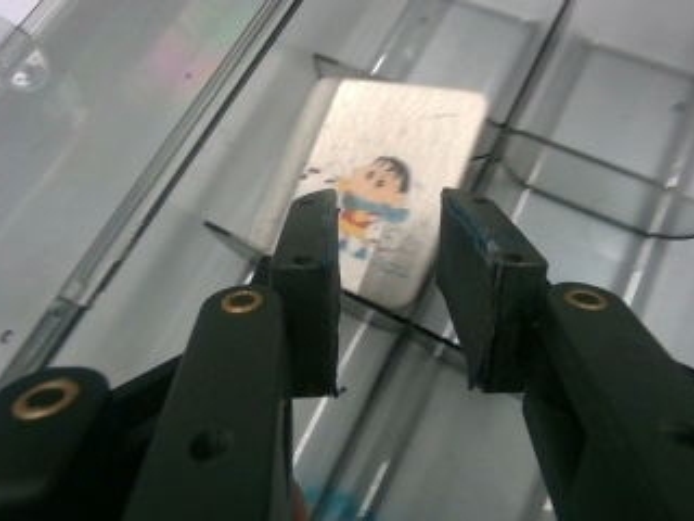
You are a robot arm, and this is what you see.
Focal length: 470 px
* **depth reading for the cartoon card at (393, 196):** 12 centimeters.
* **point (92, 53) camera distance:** 18 centimeters.
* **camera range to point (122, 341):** 15 centimeters.
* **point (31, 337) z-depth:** 15 centimeters.
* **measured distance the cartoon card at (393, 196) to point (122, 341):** 9 centimeters.
